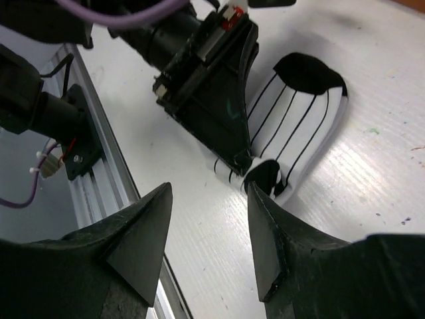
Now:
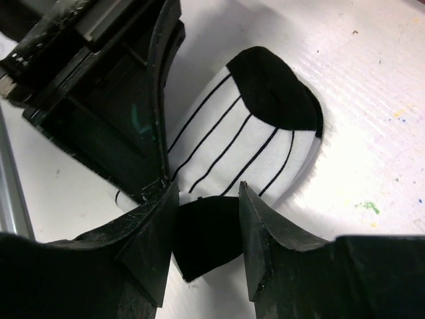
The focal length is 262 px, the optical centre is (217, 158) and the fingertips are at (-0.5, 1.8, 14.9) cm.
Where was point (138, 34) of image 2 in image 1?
[231, 53]
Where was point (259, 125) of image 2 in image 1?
[303, 96]
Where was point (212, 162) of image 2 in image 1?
[275, 129]
